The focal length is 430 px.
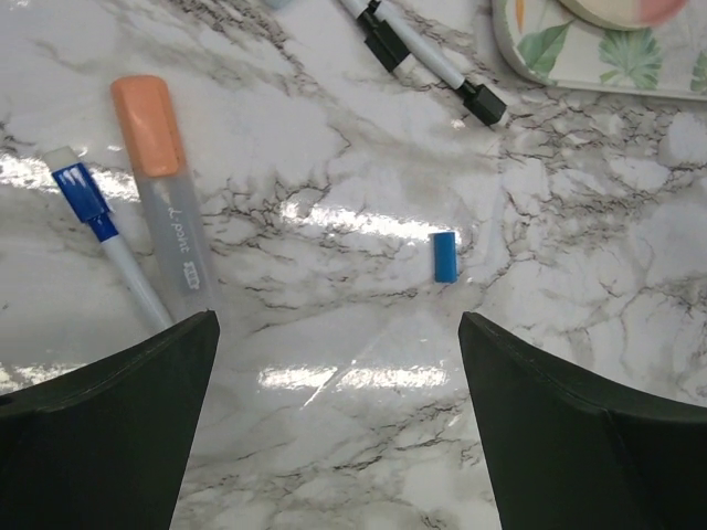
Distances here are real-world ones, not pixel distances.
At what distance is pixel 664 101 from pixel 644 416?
399mm

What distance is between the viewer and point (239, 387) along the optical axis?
0.222 metres

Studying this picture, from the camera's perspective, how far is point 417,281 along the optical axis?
0.263m

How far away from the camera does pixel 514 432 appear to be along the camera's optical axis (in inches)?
3.98

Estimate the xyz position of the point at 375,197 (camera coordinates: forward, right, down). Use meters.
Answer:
(0.249, 0.011, -0.042)

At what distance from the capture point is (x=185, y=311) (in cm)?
20.8

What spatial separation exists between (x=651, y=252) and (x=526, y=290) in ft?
0.462

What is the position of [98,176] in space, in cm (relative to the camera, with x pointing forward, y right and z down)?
(19.3, -11.6, -4.2)

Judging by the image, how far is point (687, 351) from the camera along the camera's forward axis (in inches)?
14.99

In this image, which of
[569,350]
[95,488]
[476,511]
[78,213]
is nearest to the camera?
[95,488]

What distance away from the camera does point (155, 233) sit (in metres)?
0.198

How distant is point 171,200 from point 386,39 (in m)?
0.145

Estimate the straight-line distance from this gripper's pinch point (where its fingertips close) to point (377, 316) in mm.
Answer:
106

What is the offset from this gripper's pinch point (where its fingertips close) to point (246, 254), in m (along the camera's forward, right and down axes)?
(0.072, -0.050, -0.027)

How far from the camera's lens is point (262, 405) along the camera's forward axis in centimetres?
22.7

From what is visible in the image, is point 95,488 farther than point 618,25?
No

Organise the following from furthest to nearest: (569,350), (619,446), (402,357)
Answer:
(569,350) → (402,357) → (619,446)

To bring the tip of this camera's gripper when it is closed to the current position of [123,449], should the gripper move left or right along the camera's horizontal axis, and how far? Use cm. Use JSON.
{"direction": "left", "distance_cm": 4.3}

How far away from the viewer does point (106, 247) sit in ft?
0.619

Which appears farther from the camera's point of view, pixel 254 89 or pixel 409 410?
pixel 409 410

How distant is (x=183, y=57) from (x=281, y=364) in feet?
0.525

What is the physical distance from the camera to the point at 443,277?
0.262 meters

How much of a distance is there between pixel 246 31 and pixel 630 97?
0.977 feet

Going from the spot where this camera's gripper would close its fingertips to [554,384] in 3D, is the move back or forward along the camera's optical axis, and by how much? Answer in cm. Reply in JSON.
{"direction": "back", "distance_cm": 6.4}

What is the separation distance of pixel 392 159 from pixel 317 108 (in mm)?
52

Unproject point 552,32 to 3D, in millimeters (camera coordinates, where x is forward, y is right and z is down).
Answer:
(295, 136, -164)

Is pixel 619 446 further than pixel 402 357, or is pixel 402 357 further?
pixel 402 357
